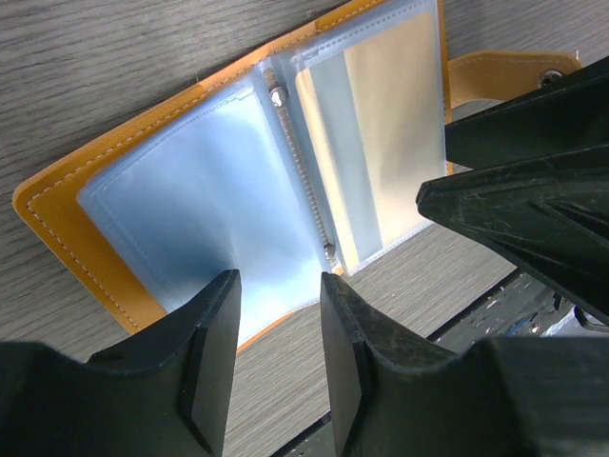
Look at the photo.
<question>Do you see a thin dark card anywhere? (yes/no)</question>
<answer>No.</answer>
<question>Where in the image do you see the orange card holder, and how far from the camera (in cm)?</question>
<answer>(55, 226), 10.8 cm</answer>
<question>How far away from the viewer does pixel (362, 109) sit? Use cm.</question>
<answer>14.4</answer>
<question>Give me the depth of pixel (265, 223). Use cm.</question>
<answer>14.6</answer>
